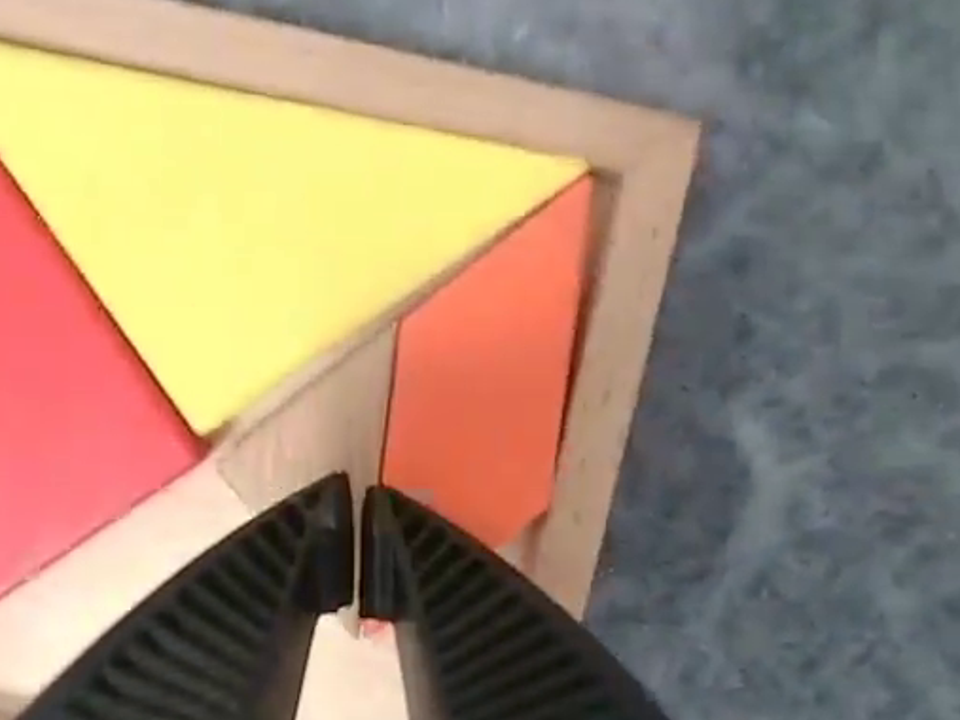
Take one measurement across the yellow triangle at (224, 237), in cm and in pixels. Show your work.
Real size ≈ 4.7 cm
Edges: (187, 420), (253, 95)
Size in the image = √((253 - 187)² + (420 - 95)²) = 332 px
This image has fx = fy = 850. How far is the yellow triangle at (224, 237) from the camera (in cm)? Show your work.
Depth = focal length × real size / size in the image = 850 × 4.7 / 332 = 12.0 cm
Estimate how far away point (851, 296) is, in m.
0.132
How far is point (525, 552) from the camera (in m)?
0.132
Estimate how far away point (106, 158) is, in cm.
12.0
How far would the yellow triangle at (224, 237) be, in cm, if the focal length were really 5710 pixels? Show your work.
Depth = focal length × real size / size in the image = 5710 × 4.7 / 332 = 80.8 cm
